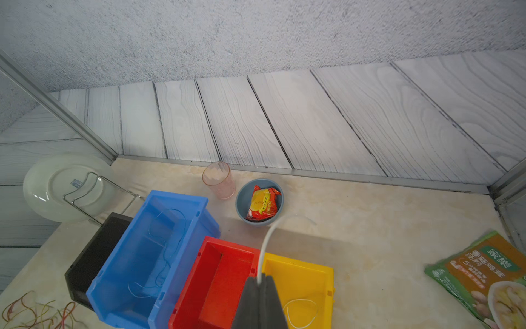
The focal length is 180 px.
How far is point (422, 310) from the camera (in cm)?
30.0
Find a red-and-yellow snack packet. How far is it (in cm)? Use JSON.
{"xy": [263, 207], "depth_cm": 41.5}
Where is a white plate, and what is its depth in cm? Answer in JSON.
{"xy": [55, 176], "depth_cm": 43.7}
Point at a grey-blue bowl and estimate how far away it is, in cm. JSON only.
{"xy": [243, 199], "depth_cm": 45.5}
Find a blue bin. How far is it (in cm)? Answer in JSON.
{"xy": [134, 291], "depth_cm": 39.7}
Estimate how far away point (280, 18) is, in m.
0.274
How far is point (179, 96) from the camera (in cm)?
44.1
